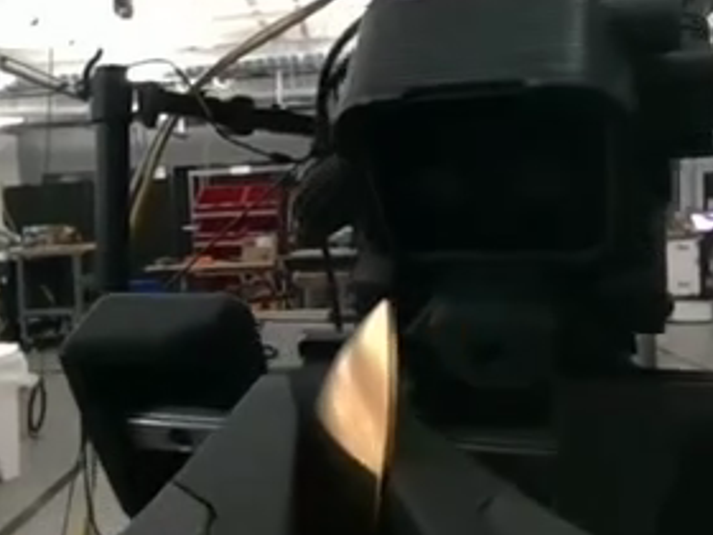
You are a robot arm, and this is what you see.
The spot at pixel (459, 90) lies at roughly 14.0cm from the camera.
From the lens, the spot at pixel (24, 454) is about 371.4cm away.
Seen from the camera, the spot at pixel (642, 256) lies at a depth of 16.4cm.
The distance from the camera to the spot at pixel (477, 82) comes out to 13.9cm.
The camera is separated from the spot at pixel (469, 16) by 14.6cm.
